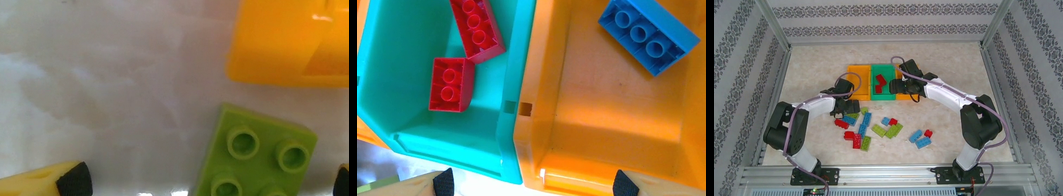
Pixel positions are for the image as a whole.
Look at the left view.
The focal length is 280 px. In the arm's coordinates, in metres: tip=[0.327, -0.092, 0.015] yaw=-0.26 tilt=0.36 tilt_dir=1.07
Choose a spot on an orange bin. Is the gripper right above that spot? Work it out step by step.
Orange bin: at (285, 10)
Spot straight below the gripper: (211, 176)
Gap right in the image ≈ 0.007 m
Gap up in the image ≈ 0.049 m
Image right, in the arm's axes = (cos(yaw), sin(yaw)) = (cos(-0.26), sin(-0.26)) = (0.966, -0.257)
Image up, in the arm's axes = (-sin(yaw), cos(yaw)) = (0.257, 0.966)
Move = gap right * image right + gap up * image up = 0.007 * (0.966, -0.257) + 0.049 * (0.257, 0.966) = (0.019, 0.046) m
Goal = tip + move = (0.327, -0.092) + (0.019, 0.046) = (0.346, -0.046) m
Distance to move = sqrt(0.019^2 + 0.046^2) = 0.050 m
Lined up (within 0.02 m)? 0.050 >= 0.02, so no
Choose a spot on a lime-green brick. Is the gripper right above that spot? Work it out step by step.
Lime-green brick: at (258, 165)
Spot straight below the gripper: (211, 176)
Gap right in the image ≈ 0.013 m
Gap up in the image ≈ 0.008 m
Image right, in the arm's axes = (cos(yaw), sin(yaw)) = (cos(-0.26), sin(-0.26)) = (0.966, -0.257)
Image up, in the arm's axes = (-sin(yaw), cos(yaw)) = (0.257, 0.966)
Move = gap right * image right + gap up * image up = 0.013 * (0.966, -0.257) + 0.008 * (0.257, 0.966) = (0.015, 0.004) m
Goal = tip + move = (0.327, -0.092) + (0.015, 0.004) = (0.342, -0.088) m
Distance to move = sqrt(0.015^2 + 0.004^2) = 0.016 m
Lined up (within 0.02 m)? 0.016 < 0.02, so yes
